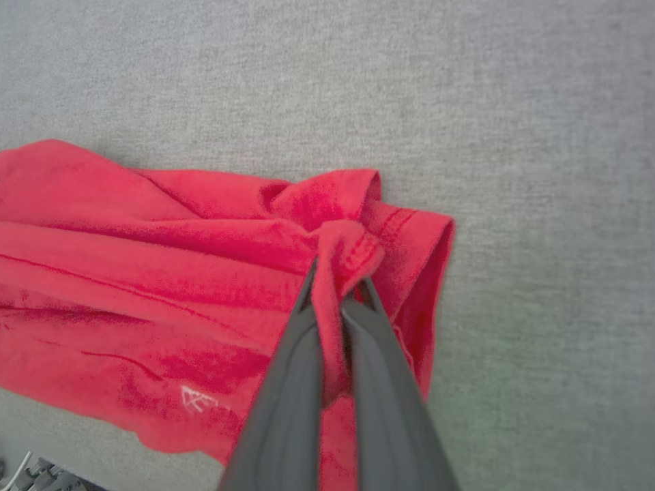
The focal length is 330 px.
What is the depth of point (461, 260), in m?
0.122
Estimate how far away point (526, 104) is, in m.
0.121
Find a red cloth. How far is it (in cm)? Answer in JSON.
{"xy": [119, 271], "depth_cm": 14.0}
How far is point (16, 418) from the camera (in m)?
0.206
